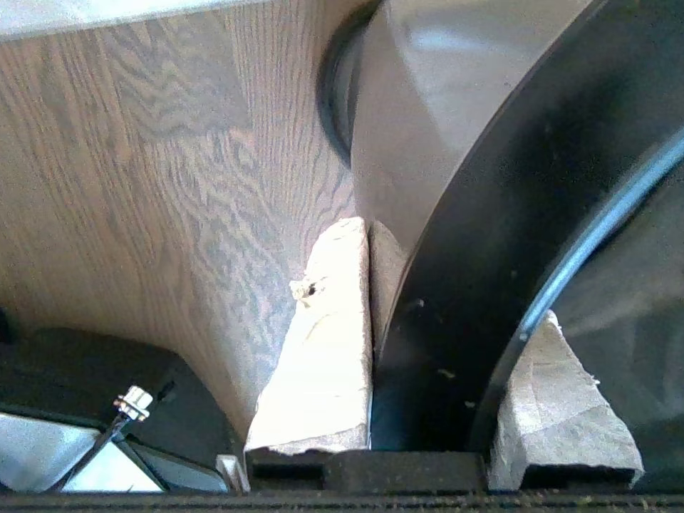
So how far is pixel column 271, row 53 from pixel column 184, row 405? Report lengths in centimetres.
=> That's roughly 43.3 centimetres.
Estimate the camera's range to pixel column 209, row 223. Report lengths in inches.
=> Approximately 24.4 inches.
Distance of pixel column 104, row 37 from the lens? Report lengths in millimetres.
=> About 514 millimetres from the camera.
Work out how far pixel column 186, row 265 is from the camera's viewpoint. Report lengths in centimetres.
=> About 64.2 centimetres.
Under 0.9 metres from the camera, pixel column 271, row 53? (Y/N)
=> Y
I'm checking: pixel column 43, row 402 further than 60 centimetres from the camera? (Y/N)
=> N
